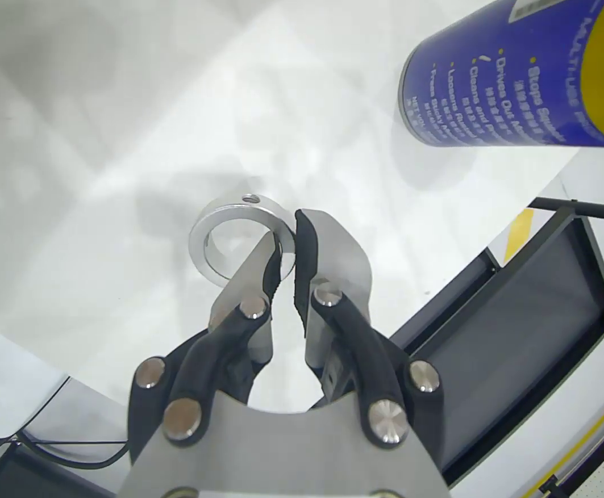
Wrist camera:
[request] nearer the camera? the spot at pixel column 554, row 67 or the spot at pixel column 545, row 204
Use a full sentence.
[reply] Between the spot at pixel column 545, row 204 and the spot at pixel column 554, row 67, the nearer to the camera turns out to be the spot at pixel column 554, row 67.
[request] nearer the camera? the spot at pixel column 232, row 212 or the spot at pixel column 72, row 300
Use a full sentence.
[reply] Between the spot at pixel column 72, row 300 and the spot at pixel column 232, row 212, the nearer to the camera turns out to be the spot at pixel column 232, row 212.
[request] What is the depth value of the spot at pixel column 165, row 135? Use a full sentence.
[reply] The spot at pixel column 165, row 135 appears at a camera distance of 13.5 centimetres.
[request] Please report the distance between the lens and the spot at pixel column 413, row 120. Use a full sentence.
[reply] Looking through the camera, the spot at pixel column 413, row 120 is about 14.9 centimetres away.
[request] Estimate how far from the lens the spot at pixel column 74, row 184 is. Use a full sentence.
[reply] The spot at pixel column 74, row 184 has a depth from the camera of 13.5 centimetres.
